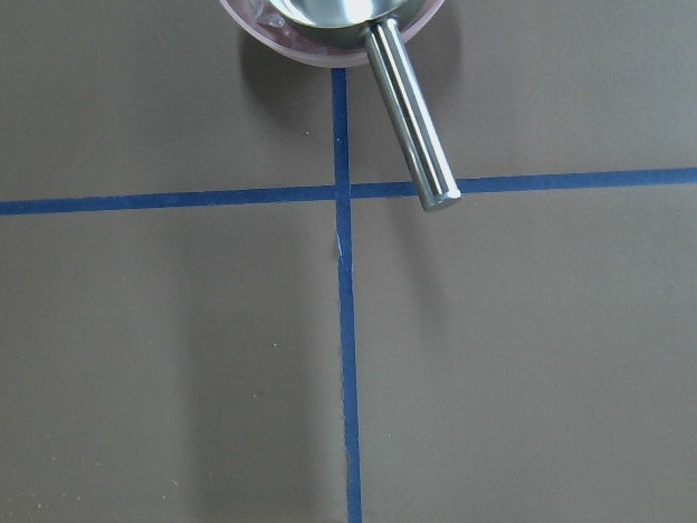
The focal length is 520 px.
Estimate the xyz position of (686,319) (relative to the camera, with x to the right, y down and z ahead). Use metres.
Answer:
(0.223, 0.038, 0.340)

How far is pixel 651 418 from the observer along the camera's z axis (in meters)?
0.343

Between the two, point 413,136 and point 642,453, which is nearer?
point 413,136

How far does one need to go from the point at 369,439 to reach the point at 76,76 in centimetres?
32.7

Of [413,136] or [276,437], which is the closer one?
[413,136]

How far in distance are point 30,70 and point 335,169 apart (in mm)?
230

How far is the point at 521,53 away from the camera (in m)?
0.342

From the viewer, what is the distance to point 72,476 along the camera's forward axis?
373 mm

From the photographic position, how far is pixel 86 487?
0.373 m

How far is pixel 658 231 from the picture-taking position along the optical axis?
34.0 cm

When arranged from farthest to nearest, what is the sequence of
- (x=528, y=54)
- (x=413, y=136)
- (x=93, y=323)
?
(x=93, y=323), (x=528, y=54), (x=413, y=136)

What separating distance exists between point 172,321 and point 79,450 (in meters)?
0.118

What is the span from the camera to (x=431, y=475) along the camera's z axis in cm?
35.5

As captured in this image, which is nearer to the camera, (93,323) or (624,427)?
(624,427)

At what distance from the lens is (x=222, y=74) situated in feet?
1.169

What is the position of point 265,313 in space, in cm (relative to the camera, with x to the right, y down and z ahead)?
(-5.8, 3.6, 35.9)

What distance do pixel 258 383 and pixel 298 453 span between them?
56 millimetres

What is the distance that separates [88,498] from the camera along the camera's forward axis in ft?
1.223

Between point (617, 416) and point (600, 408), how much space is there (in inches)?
0.48

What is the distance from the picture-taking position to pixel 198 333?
36.3 cm

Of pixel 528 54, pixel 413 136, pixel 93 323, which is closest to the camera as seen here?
pixel 413 136

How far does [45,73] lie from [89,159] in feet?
0.228

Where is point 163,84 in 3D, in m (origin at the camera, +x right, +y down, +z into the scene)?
(-0.129, -0.124, 0.359)
